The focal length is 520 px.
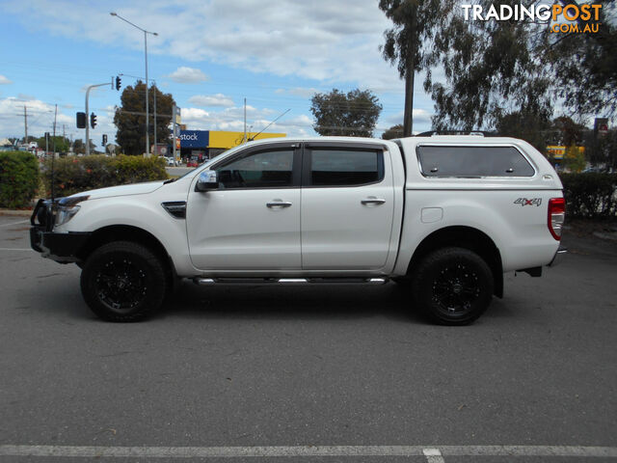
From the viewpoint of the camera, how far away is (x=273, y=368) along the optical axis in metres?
4.25

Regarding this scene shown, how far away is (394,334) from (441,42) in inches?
535

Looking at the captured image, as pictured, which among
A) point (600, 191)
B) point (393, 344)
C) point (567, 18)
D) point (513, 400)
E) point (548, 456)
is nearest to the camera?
point (548, 456)

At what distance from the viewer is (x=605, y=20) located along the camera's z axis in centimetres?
1102

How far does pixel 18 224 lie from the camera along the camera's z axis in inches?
479

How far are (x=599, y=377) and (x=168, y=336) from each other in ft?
12.4

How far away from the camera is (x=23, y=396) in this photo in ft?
12.0

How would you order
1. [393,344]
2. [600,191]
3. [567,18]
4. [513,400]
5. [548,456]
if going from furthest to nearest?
[600,191], [567,18], [393,344], [513,400], [548,456]

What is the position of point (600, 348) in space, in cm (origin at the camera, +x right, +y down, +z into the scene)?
(272, 109, 485)

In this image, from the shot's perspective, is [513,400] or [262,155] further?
[262,155]

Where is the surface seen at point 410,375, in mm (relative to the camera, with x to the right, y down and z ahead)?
(811, 1149, 4152)

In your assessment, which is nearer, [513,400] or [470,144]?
[513,400]

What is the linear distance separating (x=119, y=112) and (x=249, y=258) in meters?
60.0

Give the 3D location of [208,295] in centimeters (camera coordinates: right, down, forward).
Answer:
(-124, 80, 648)

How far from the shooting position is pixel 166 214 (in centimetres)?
523

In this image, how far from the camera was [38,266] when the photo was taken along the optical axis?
7910 millimetres

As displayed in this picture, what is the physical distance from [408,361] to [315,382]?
930 millimetres

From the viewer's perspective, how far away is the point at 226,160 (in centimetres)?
538

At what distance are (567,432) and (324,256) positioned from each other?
2.68 metres

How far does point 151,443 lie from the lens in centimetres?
313

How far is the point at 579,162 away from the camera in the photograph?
31859mm

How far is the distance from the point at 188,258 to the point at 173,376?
1.50 metres

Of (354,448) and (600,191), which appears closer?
(354,448)
